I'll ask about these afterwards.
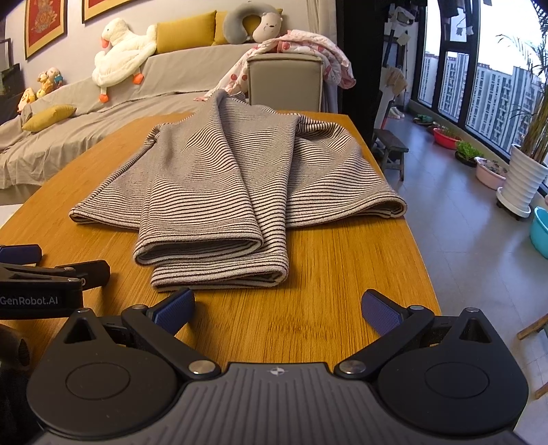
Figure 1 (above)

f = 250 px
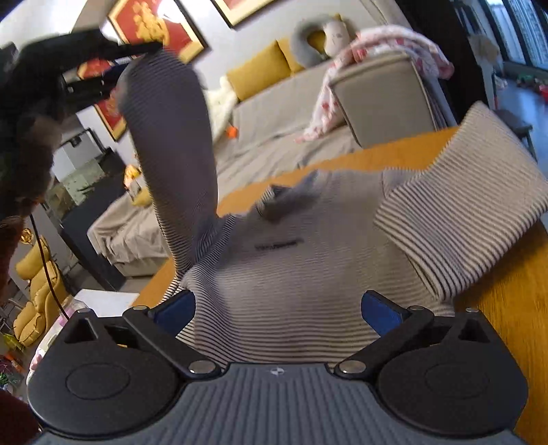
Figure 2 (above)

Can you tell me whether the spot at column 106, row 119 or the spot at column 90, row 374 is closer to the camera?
spot at column 90, row 374

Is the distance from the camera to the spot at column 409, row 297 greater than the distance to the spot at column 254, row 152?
no

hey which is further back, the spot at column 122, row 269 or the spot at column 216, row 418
spot at column 122, row 269

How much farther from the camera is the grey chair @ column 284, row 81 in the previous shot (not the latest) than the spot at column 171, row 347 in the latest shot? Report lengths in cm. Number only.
62.6

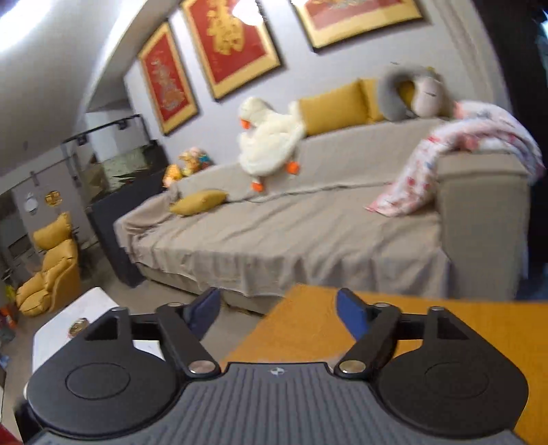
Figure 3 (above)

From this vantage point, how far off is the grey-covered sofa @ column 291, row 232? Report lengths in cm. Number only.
93.1

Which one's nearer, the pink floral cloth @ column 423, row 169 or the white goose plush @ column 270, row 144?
pink floral cloth

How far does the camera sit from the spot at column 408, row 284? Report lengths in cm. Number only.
59.0

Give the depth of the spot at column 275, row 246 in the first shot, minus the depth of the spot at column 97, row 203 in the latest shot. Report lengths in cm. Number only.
-169.2

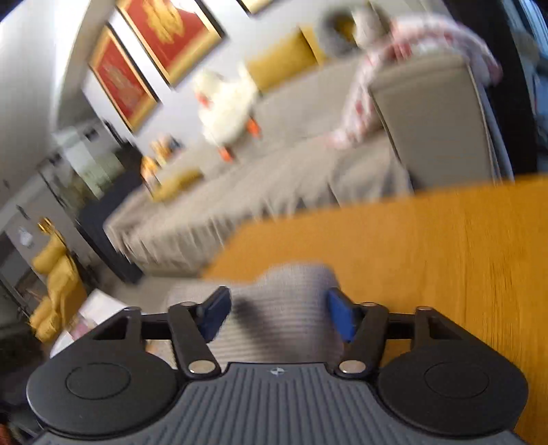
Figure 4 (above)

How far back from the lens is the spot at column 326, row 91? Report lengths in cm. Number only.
101.9

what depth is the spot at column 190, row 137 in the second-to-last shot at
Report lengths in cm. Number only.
207.7

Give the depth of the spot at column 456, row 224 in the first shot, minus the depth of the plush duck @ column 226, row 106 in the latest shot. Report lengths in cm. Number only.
-26.5

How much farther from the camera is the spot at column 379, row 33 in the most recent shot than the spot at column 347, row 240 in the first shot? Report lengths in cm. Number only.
55.5

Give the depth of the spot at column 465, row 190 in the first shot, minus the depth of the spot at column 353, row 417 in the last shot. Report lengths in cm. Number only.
132.0

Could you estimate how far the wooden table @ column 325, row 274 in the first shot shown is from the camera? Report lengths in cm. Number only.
17.0

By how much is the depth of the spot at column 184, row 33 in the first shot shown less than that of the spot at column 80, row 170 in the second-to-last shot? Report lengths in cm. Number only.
87.3

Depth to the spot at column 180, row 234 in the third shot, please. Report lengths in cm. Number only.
145.9

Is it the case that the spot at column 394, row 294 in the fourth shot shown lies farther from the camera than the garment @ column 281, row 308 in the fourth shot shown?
yes

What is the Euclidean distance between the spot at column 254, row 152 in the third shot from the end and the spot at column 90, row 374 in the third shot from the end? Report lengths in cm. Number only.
122.7

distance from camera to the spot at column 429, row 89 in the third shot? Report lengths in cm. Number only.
80.7

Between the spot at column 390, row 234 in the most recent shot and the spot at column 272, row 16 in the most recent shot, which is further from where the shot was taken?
spot at column 272, row 16 in the most recent shot

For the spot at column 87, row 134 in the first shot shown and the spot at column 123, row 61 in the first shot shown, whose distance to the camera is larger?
spot at column 123, row 61 in the first shot shown

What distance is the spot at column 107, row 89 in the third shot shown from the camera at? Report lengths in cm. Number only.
236.9

